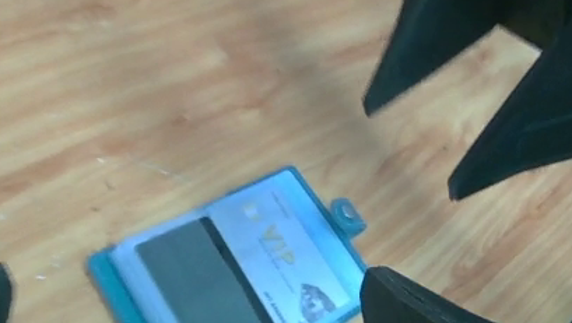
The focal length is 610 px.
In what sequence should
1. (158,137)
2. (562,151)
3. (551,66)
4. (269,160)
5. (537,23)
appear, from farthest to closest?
(269,160) → (158,137) → (537,23) → (562,151) → (551,66)

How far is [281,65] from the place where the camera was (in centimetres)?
46.4

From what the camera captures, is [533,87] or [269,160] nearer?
[533,87]

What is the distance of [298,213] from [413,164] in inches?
4.85

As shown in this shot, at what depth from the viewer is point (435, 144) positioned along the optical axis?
492 millimetres

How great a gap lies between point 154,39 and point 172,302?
19.8cm

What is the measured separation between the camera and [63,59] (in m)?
0.379

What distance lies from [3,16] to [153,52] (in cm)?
10.1

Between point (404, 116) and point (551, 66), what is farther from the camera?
point (404, 116)

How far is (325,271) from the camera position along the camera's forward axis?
0.371 metres

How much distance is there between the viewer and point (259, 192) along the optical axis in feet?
1.253

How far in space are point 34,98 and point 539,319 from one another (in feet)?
1.220

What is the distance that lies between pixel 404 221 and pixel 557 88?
0.209m

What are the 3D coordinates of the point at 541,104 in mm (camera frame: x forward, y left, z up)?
(245, -94, 21)

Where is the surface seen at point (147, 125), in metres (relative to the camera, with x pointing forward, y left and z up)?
(0.381, 0.089, 0.023)

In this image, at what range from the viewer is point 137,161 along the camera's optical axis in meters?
0.365

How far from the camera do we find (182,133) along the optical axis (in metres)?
0.390

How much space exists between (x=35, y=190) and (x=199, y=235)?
96mm

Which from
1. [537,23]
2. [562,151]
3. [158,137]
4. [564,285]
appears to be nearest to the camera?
[562,151]

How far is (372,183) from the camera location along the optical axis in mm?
441

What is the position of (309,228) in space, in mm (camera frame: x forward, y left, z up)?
(384, -13, -42)

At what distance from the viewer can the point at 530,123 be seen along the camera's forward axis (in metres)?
0.250

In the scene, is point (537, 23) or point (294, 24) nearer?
point (537, 23)
